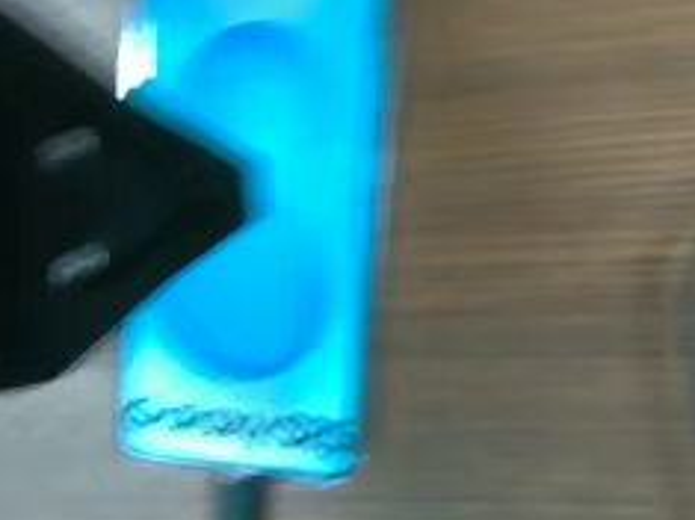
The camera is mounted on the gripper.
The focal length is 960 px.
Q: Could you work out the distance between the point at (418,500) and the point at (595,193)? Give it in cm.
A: About 9.5 cm.
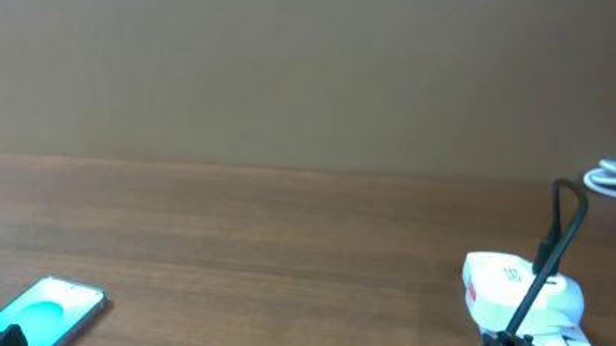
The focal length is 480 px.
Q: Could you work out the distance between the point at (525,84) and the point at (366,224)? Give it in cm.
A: About 25.8 cm.
